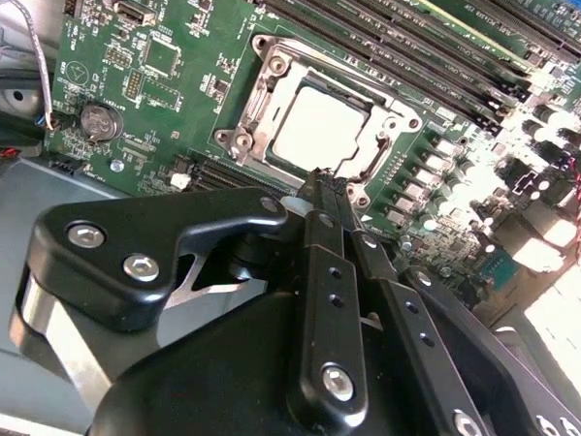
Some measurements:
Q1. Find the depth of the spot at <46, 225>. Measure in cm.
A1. 7.1

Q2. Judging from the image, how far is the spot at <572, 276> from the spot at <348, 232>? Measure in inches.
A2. 6.7

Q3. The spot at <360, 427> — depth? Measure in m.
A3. 0.065

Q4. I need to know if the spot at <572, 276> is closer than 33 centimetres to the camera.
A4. Yes.

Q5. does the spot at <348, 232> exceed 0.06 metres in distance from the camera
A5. Yes.

